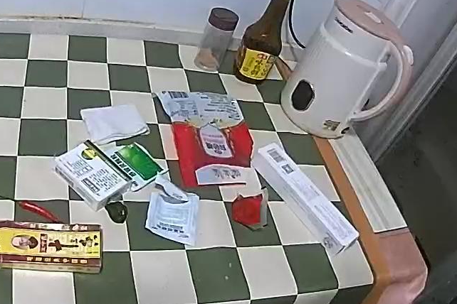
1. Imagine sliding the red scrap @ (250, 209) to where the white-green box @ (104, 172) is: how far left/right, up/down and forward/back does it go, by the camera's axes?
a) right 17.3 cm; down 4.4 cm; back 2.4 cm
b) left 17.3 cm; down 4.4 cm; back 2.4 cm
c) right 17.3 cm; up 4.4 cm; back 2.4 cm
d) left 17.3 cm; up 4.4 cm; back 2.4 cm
d
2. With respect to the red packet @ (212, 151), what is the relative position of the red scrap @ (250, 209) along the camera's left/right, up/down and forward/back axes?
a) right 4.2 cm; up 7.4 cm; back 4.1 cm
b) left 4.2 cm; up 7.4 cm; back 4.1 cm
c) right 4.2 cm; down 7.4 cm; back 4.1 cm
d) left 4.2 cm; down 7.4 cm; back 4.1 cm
c
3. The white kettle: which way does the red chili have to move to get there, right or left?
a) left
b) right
b
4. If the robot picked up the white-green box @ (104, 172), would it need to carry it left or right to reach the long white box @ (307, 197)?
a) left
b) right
b
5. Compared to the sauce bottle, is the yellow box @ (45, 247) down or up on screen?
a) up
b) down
b
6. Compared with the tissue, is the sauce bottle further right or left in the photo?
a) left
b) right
b
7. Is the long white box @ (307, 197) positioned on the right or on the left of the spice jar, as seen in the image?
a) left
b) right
b
